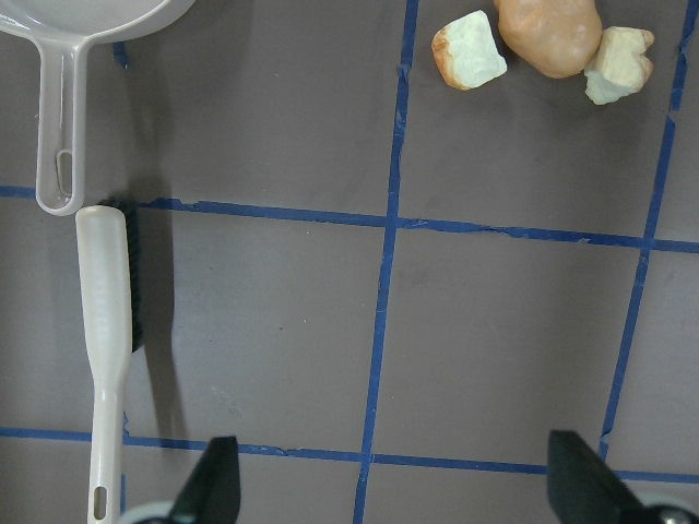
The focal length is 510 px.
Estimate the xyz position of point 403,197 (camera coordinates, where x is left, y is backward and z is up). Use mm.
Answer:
(-46, -456, 59)

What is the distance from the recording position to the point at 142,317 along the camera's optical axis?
1.564ft

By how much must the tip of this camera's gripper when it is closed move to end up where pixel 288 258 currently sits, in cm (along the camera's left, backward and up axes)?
(7.0, -30.7, 6.1)

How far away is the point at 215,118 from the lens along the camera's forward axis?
44.1 cm

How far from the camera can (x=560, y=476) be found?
0.136 m

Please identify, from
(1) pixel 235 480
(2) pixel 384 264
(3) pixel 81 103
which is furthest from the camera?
(2) pixel 384 264

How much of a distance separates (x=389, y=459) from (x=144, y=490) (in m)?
0.250

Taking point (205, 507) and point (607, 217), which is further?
point (607, 217)

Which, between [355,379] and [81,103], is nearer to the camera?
[81,103]

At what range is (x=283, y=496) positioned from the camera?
51.7cm

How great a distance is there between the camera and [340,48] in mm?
431

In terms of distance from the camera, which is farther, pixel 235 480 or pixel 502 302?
pixel 502 302

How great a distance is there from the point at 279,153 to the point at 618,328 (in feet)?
1.173

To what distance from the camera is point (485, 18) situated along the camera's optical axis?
0.399 meters

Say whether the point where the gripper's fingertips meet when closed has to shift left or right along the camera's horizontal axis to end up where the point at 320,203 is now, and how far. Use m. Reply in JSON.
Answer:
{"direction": "left", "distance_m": 0.040}

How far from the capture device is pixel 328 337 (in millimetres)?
483

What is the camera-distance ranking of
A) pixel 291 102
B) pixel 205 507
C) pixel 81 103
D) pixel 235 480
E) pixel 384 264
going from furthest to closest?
pixel 384 264 > pixel 291 102 > pixel 81 103 > pixel 235 480 > pixel 205 507

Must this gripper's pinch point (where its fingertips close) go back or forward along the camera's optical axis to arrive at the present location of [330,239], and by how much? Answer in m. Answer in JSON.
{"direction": "forward", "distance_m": 0.304}

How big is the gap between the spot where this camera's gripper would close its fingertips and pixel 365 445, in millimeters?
369

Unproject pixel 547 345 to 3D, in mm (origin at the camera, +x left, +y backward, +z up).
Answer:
(-187, -486, -80)

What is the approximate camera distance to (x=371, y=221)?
46.1 cm

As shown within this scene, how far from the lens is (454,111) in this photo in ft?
1.452

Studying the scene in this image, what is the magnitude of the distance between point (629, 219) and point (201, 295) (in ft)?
1.309

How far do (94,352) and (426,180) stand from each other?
32.0 cm

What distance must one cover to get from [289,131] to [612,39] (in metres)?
0.270

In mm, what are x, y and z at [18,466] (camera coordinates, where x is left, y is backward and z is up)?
(337, -510, -207)

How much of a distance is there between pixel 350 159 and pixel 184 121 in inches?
5.83
